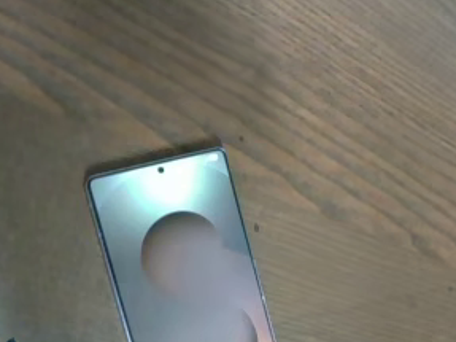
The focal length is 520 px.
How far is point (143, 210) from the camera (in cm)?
26.5
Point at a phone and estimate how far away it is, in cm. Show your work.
Pixel: (186, 282)
Edges: (126, 329), (263, 292)
Size in pixels = sqrt((263 - 126)^2 + (329 - 292)^2) = 142 px
Real size ≈ 7.6 cm
Distance from the camera = focal length * real size / size in pixels = 520 * 7.6 / 142 = 27.8 cm
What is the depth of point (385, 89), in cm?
36.8
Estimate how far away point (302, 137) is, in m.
0.33
